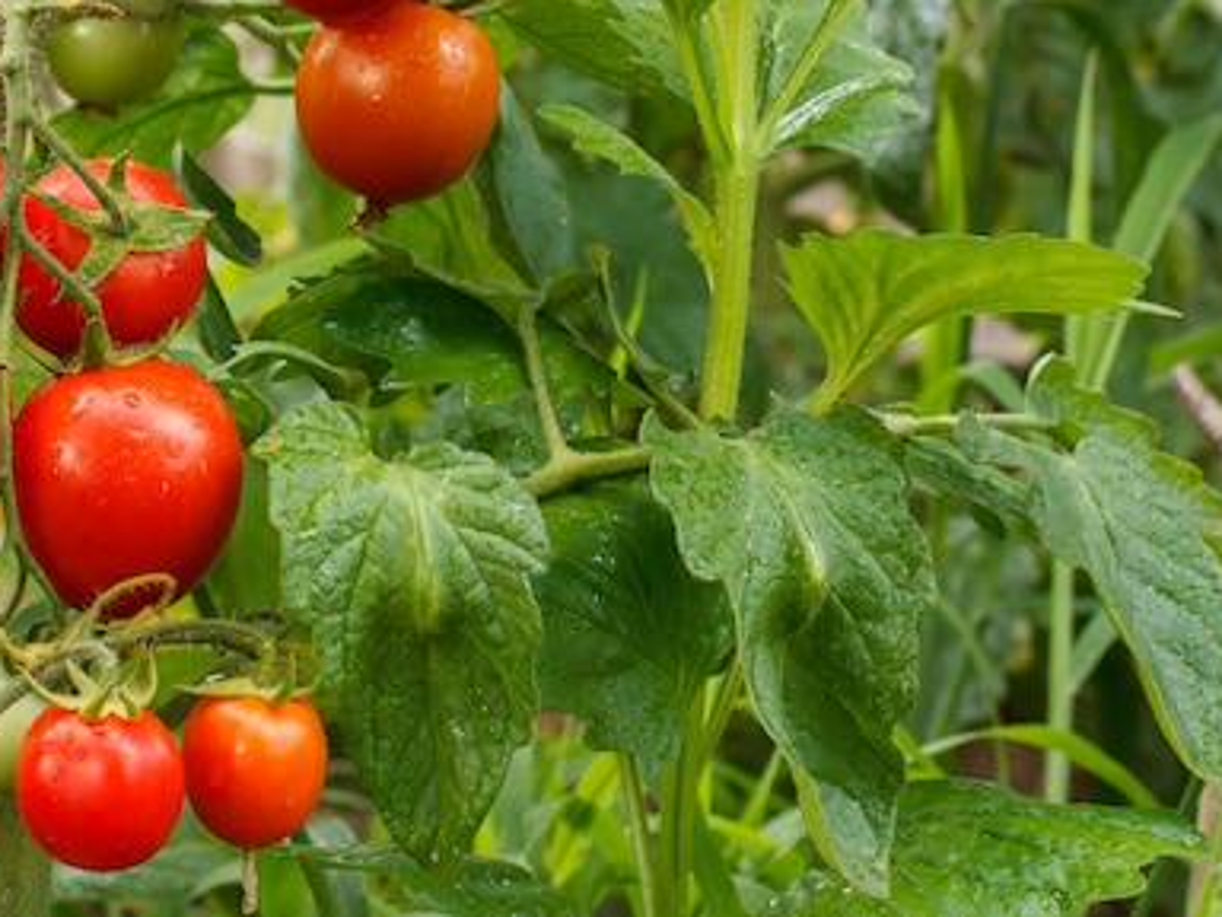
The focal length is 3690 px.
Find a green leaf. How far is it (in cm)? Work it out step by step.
Location: (813, 603)
Edges: (768, 425), (883, 889)
Apparent span = √((883 - 768)² + (889 - 425)²) = 478 px
True span ≈ 10.6 cm
Distance = focal length · true span / apparent span = 3690 · 10.6 / 478 = 81.8 cm
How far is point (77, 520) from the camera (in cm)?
79.4
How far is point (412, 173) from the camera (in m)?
0.866
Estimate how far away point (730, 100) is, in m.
0.890
